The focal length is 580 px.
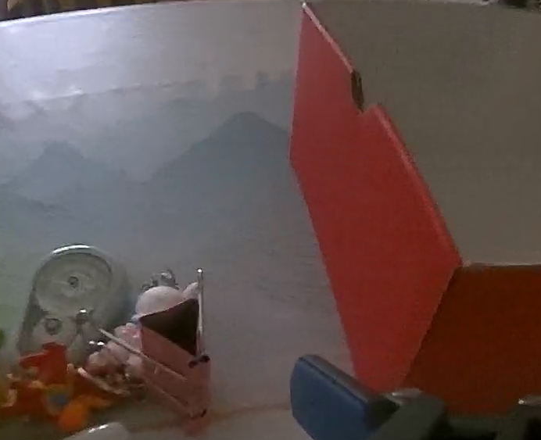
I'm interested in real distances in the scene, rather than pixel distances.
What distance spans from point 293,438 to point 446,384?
0.07 meters

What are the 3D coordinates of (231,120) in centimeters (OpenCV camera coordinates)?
(-2.6, -6.9, 40.6)

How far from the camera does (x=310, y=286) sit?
29.6cm

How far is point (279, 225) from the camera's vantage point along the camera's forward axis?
1.075 ft

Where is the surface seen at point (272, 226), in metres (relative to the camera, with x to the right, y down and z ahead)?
(0.001, 0.003, 0.327)

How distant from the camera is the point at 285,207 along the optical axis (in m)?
0.34

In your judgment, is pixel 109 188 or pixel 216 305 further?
pixel 109 188

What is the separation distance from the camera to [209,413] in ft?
0.78

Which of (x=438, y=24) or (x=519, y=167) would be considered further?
(x=519, y=167)

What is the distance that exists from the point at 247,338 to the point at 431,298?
0.377 ft

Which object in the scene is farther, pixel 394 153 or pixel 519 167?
pixel 519 167

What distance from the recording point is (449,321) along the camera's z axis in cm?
17.4

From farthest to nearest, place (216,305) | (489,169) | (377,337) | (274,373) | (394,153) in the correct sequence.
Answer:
(489,169) > (216,305) > (274,373) > (377,337) > (394,153)

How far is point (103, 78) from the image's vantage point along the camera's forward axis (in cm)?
44.2

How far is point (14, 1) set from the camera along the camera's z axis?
175.6 cm

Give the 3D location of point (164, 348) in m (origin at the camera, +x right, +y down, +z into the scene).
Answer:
(-0.038, 0.047, 0.207)

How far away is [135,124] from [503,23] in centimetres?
25.8

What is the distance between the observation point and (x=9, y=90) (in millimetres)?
426

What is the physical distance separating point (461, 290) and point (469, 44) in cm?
23.1

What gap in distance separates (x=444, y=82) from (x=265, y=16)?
0.26 m

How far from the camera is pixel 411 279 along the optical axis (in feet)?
0.64

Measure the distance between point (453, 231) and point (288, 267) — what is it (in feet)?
0.34

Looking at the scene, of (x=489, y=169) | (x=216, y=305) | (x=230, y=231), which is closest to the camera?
(x=216, y=305)
